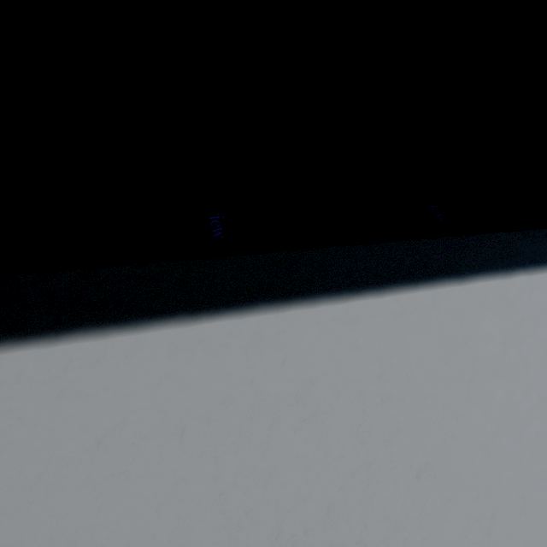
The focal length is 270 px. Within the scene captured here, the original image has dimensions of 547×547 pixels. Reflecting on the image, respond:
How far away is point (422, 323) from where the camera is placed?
2424 mm

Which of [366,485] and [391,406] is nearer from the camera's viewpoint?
[366,485]

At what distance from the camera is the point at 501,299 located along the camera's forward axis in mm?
2740

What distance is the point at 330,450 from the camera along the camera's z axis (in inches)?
70.6

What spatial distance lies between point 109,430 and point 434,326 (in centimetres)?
259

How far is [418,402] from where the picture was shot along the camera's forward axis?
2061mm

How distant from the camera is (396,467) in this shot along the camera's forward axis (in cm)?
182

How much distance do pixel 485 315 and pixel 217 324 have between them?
2480 millimetres

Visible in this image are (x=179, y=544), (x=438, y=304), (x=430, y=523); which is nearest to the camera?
(x=179, y=544)

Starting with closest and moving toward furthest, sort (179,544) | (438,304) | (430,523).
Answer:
(179,544) < (430,523) < (438,304)

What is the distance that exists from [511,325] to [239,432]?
8.74ft

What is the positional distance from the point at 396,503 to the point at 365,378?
2.45 feet

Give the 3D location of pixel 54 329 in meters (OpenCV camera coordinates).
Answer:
(-1.51, 0.39, 1.88)

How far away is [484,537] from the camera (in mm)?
1706

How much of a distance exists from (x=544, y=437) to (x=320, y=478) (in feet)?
6.03

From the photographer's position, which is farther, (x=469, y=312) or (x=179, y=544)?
(x=469, y=312)

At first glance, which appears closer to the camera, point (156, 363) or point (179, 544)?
point (179, 544)

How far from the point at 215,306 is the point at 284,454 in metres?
1.12

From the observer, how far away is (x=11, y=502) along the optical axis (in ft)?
4.68

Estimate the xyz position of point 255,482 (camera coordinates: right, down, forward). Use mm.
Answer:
(-111, 1257, 1646)

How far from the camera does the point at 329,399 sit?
1.95m

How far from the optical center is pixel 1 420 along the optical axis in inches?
62.6

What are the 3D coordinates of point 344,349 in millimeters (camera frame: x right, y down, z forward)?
(566, 606, 2168)
